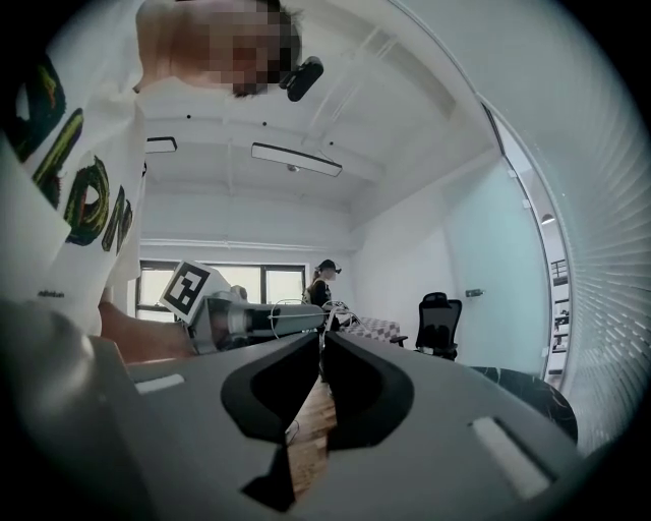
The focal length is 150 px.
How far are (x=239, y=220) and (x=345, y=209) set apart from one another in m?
2.512

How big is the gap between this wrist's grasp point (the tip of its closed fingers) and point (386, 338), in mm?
1839

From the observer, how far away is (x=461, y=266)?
1.480 m

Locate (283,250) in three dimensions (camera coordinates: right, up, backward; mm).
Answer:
(-949, 157, -3344)

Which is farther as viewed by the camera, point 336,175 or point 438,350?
point 336,175

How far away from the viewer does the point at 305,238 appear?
324.8 cm

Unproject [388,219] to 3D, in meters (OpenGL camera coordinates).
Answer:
(1.148, 0.714, -2.684)

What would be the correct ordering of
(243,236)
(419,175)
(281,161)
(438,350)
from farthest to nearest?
1. (243,236)
2. (419,175)
3. (281,161)
4. (438,350)

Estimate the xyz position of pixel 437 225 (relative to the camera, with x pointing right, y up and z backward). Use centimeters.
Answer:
(151.4, 44.0, -179.0)

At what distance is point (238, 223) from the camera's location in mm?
2838

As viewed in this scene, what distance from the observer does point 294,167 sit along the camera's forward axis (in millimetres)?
2182

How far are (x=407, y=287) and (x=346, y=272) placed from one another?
65.92 inches

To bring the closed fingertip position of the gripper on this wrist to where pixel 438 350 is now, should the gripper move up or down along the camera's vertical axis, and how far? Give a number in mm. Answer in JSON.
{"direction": "down", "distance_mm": 904}

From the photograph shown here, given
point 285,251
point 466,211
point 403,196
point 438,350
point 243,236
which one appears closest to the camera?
point 438,350

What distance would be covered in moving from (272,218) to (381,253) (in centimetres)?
234.2

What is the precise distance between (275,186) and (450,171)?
3197 millimetres

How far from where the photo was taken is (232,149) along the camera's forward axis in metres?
2.032

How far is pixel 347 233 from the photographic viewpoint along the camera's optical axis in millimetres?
3661

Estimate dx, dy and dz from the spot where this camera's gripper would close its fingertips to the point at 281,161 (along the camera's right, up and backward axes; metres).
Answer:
(-0.591, 1.348, -1.714)

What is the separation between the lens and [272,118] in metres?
1.652

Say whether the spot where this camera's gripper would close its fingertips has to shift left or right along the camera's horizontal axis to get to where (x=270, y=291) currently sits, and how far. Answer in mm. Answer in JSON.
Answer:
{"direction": "left", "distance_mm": 1194}

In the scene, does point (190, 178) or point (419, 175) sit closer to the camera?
point (419, 175)

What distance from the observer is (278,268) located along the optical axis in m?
3.296

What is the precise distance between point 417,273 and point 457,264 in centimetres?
61.2

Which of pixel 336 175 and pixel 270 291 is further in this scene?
pixel 270 291

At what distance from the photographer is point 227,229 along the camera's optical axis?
273.5 cm

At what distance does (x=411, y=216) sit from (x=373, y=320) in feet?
5.554
